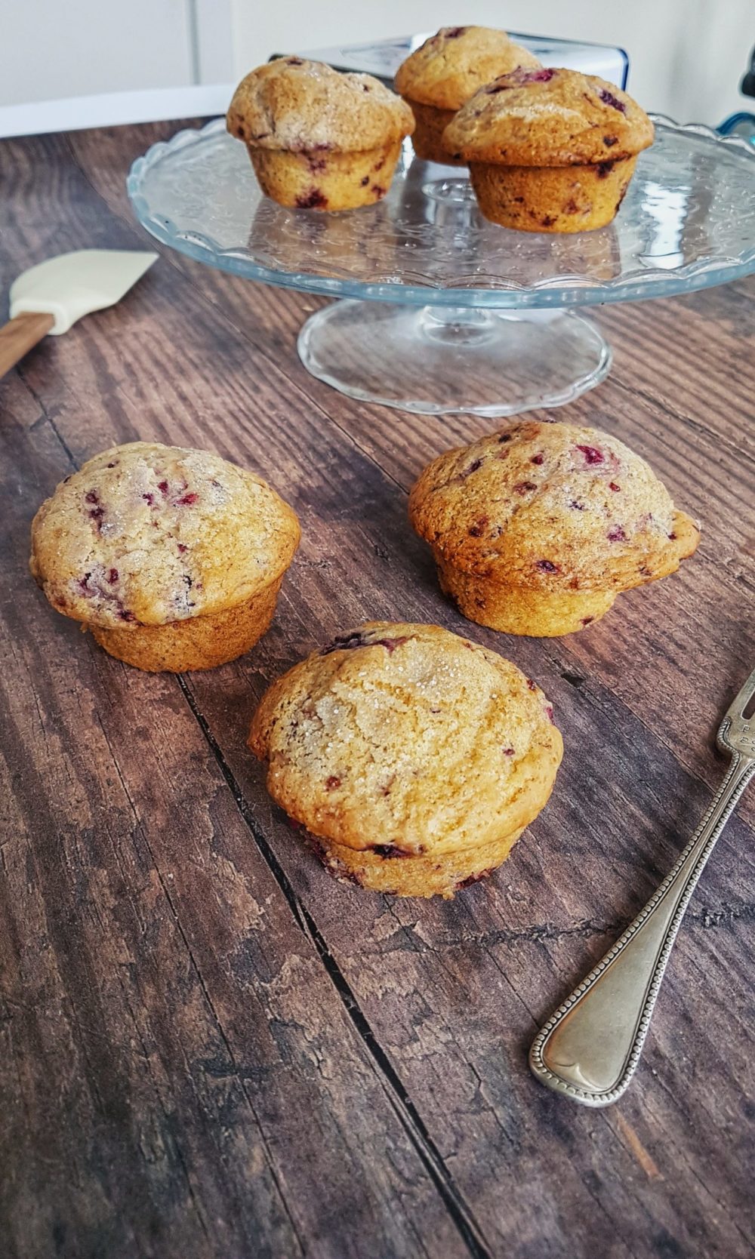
**Question:** narrower than 49 mm, the berry muffin near [408, 757]? (yes/no)
**Answer:** No

